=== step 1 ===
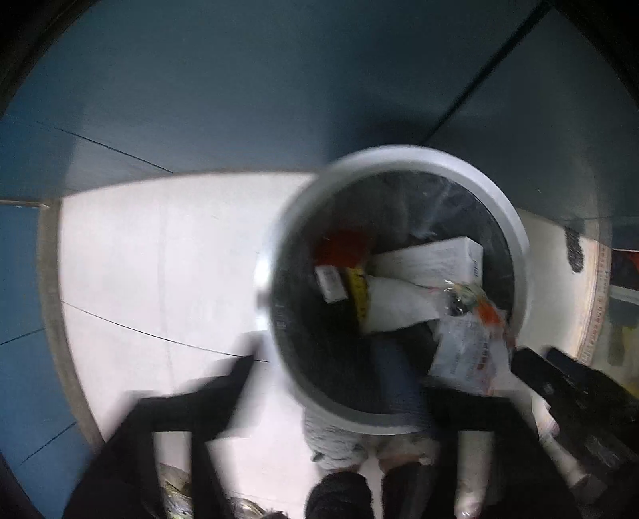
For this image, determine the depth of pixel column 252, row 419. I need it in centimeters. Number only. 47.3
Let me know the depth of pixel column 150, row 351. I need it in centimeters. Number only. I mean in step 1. 47.9
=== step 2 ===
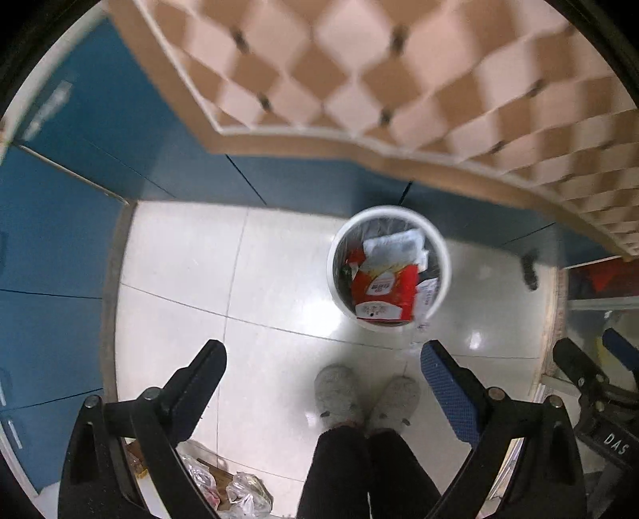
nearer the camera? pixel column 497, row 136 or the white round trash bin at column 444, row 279 pixel column 497, row 136
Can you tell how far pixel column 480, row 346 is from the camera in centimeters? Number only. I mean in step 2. 65.0
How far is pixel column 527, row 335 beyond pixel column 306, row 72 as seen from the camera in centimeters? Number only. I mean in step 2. 47.9
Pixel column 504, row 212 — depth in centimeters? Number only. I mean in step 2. 38.1
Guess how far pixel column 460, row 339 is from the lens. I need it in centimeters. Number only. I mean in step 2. 66.1
